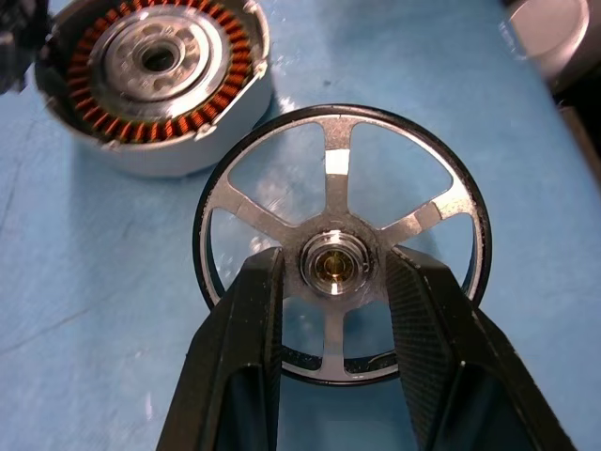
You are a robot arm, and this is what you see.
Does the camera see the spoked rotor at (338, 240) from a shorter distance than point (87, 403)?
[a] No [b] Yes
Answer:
[b] Yes
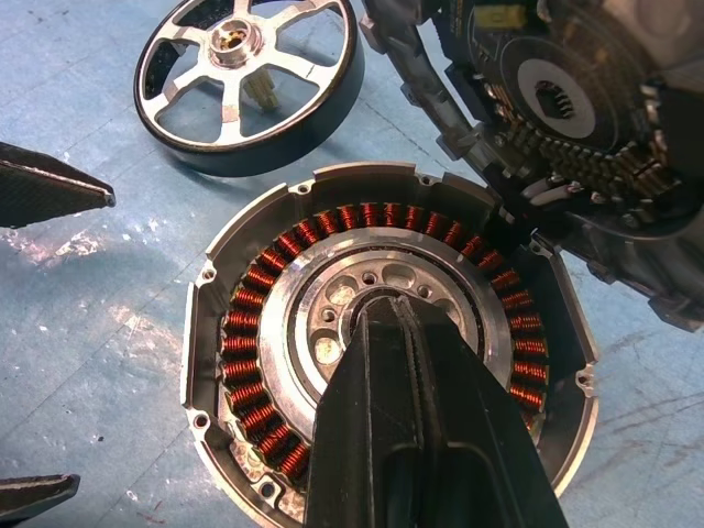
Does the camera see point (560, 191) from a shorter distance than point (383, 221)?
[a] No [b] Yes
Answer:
[b] Yes
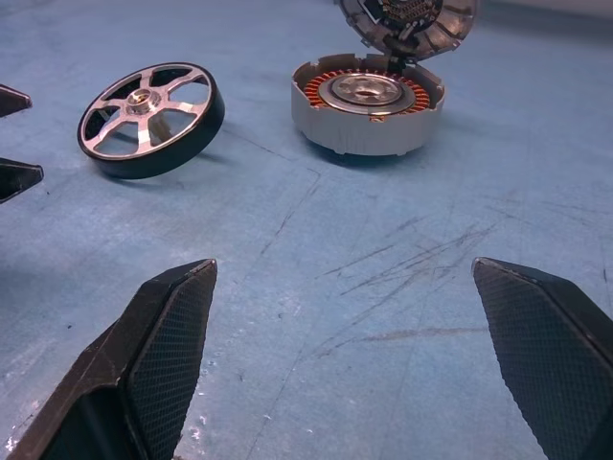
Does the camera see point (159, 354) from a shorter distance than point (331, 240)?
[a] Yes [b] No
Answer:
[a] Yes
